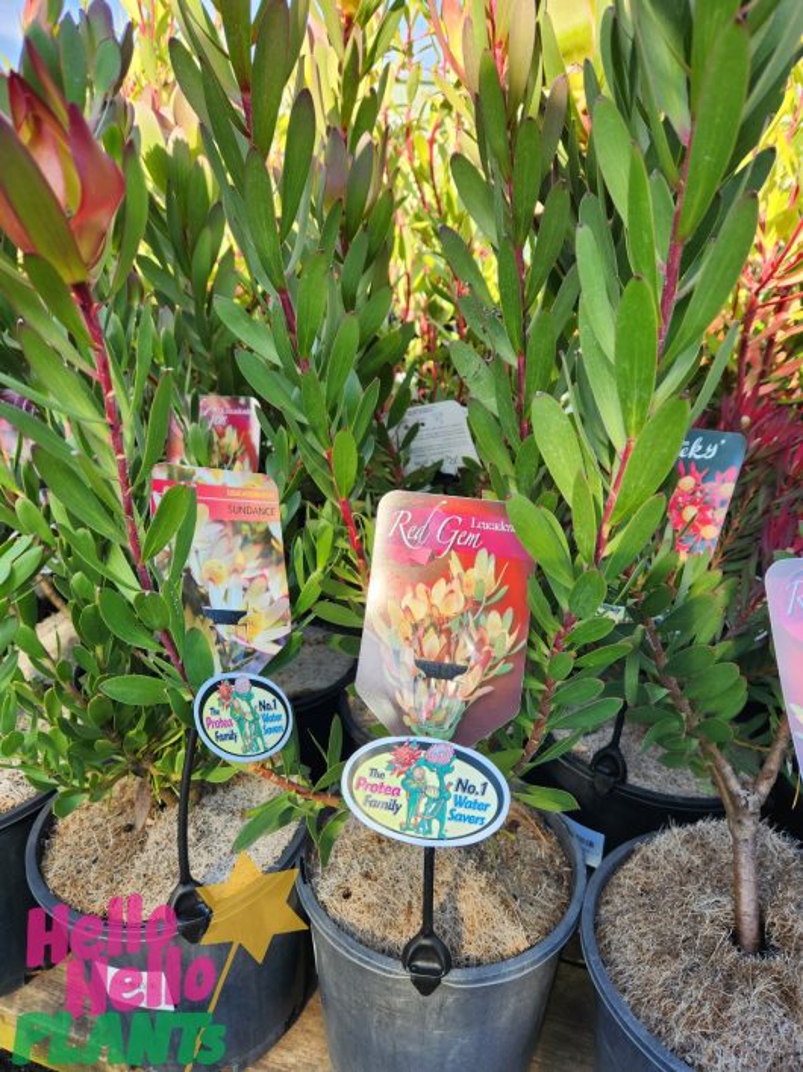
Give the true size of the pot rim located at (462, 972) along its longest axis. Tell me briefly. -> Roughly 15.4 centimetres.
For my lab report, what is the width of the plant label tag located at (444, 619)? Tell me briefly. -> roughly 8.3 centimetres
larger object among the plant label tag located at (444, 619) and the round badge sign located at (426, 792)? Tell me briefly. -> The plant label tag.
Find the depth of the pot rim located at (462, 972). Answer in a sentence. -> I'd estimate 53.6 centimetres.
